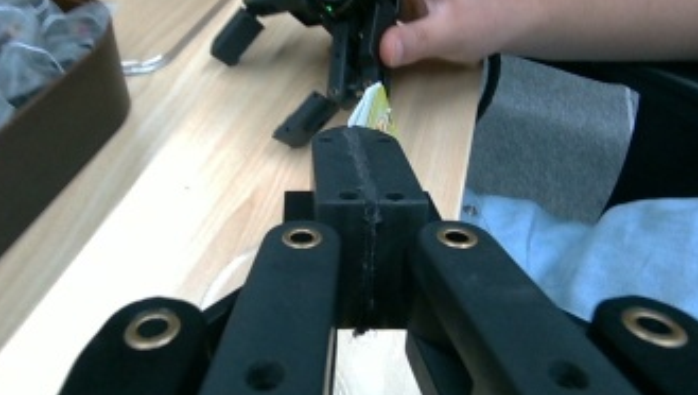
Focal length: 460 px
Tell me if the spot at pixel 192,22 is farther away than the spot at pixel 382,62. Yes or no? Answer: Yes
Looking at this photo, is the spot at pixel 75,124 farther from the camera than the spot at pixel 576,39? Yes or no? Answer: No
So how far away from us is the spot at pixel 629,81 in this picture, in m? Number only. Answer: 0.375
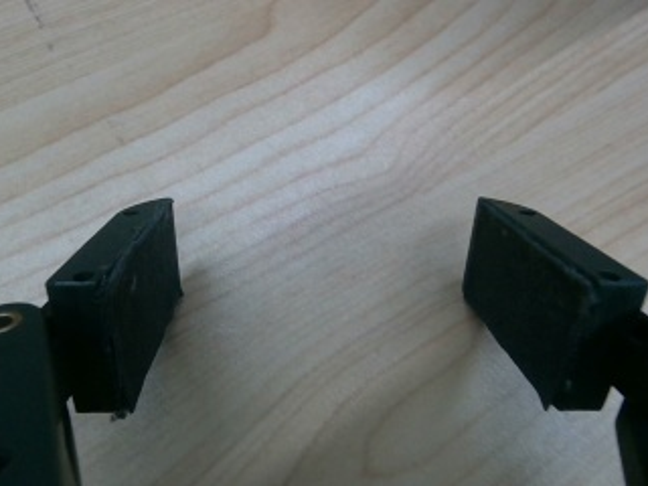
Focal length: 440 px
Tell me if the spot at pixel 529,290 is farther away than the spot at pixel 3,266. Yes or no? Answer: No
Looking at this photo, is the spot at pixel 574,106 farther from the camera than the spot at pixel 507,322? Yes or no? Answer: Yes
So how far away from us is the spot at pixel 69,120 in this picture, in m? Number only. Answer: 0.121
